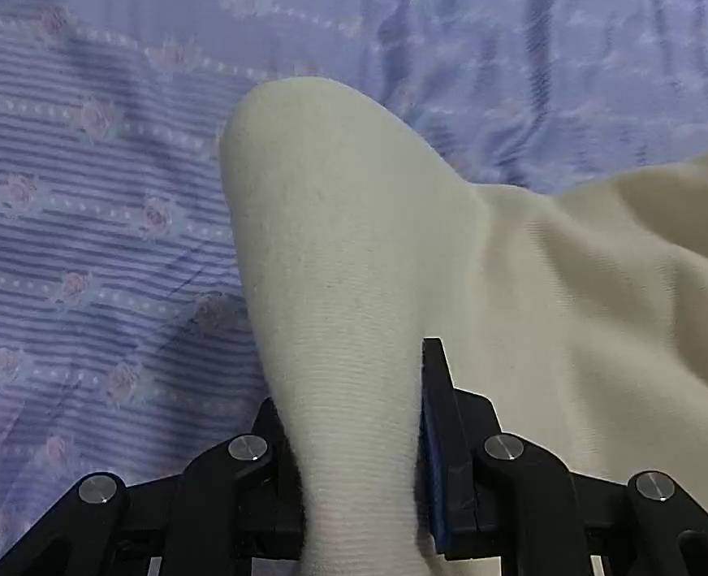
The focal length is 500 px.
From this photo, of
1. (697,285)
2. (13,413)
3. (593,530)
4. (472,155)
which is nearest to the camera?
(593,530)

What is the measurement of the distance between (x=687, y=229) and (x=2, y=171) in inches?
13.59

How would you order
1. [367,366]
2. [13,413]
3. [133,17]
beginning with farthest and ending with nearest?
1. [133,17]
2. [13,413]
3. [367,366]

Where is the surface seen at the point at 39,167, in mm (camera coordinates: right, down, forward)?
(-184, -64, 243)

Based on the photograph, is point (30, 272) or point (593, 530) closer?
point (593, 530)

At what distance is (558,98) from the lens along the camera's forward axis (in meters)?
0.335

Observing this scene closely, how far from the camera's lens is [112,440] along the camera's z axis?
0.246 meters

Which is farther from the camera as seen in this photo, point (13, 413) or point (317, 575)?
point (13, 413)

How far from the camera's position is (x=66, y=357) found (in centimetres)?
25.1

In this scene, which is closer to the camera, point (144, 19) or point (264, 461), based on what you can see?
point (264, 461)

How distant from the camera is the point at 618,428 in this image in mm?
146

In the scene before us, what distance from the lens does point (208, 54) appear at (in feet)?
0.915

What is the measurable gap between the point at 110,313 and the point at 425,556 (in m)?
0.238

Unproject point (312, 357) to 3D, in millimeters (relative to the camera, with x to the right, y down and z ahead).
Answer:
(-8, 13, 94)

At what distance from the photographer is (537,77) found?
0.341 meters

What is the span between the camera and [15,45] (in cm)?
22.4

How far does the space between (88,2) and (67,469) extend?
278 millimetres

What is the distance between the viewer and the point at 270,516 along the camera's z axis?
0.076 meters

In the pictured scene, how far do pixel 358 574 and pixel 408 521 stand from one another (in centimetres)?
1.4

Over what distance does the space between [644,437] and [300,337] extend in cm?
12.4

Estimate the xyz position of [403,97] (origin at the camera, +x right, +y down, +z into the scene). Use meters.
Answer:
(0.033, -0.129, 0.322)

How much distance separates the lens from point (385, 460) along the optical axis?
0.283 feet

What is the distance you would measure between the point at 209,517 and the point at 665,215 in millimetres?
191
